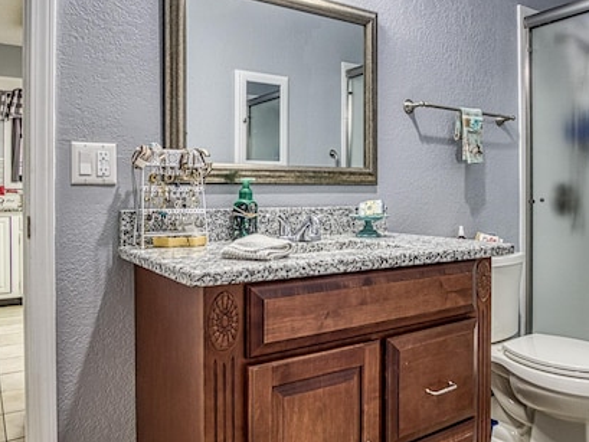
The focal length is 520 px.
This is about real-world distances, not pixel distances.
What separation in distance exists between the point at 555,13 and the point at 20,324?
4.30 metres

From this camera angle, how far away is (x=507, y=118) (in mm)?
2352

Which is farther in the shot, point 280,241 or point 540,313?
point 540,313

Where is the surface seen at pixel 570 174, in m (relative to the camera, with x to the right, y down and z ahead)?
(1.29, -0.22, 2.32)

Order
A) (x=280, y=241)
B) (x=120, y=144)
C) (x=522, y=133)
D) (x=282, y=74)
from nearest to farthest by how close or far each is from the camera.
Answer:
(x=280, y=241)
(x=120, y=144)
(x=282, y=74)
(x=522, y=133)

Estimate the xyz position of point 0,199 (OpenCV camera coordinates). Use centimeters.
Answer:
(-268, -21, 492)

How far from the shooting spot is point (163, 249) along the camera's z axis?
1.37 metres

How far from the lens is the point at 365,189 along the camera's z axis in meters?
1.91

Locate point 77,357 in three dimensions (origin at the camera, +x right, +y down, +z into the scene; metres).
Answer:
(-0.57, 0.36, 1.43)

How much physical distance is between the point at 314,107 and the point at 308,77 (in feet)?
0.35

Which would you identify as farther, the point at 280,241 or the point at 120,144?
the point at 120,144

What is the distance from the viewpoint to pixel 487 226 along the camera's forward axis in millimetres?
2334

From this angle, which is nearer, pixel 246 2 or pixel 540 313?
pixel 246 2

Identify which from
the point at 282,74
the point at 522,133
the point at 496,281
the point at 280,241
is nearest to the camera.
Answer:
the point at 280,241

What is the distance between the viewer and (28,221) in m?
1.38

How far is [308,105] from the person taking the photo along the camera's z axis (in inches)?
69.9

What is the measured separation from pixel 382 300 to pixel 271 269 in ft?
1.03

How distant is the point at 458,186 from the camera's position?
2.21m

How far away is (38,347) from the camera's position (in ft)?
4.50

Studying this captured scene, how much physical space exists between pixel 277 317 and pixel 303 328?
0.07m

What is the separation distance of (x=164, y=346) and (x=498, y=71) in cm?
197

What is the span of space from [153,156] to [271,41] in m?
0.58

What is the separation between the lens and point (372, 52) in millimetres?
1881
